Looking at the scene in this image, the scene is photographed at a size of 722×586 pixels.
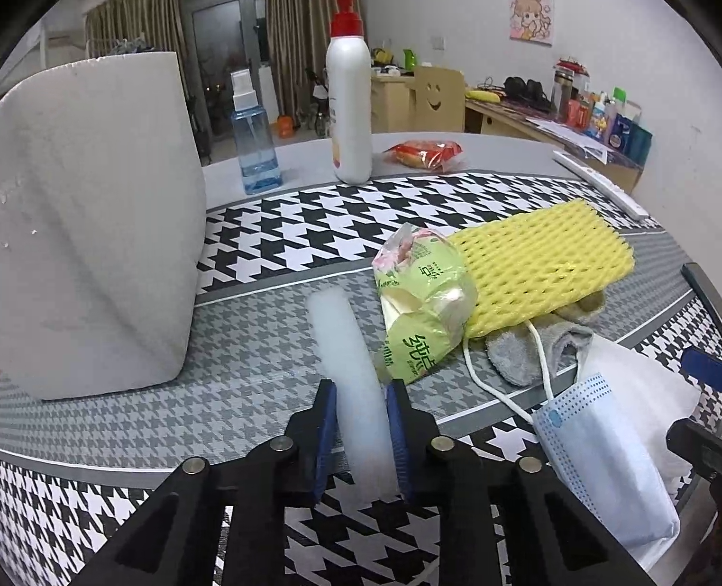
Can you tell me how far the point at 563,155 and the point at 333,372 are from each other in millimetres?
493

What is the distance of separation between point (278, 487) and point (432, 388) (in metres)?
0.09

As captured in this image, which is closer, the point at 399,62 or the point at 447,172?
the point at 447,172

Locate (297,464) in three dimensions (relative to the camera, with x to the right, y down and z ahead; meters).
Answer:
(-0.018, 0.048, 0.070)

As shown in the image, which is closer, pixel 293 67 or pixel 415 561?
pixel 415 561

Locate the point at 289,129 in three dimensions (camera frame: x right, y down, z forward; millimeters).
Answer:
(-759, -1766, 2720)

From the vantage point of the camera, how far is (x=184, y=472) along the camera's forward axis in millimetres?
58

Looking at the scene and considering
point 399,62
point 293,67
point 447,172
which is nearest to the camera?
point 447,172

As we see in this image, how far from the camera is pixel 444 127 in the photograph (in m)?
0.94

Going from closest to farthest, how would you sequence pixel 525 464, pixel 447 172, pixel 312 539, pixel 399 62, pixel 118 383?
1. pixel 525 464
2. pixel 312 539
3. pixel 118 383
4. pixel 447 172
5. pixel 399 62

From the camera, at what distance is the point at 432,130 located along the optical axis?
1022mm

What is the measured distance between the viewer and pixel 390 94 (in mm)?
1359

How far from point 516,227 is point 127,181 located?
203 millimetres

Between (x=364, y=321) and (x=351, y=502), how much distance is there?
91 millimetres

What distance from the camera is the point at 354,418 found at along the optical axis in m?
0.11

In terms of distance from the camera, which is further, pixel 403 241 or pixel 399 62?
pixel 399 62

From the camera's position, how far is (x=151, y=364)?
0.367 ft

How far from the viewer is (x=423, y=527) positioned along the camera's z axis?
0.275ft

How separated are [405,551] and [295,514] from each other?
0.05m

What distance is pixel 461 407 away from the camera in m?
0.12

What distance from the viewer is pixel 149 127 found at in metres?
0.11

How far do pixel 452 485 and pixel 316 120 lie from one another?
10.455ft

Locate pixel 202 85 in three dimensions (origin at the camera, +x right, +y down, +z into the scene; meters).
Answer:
(-1.866, -2.529, 2.440)
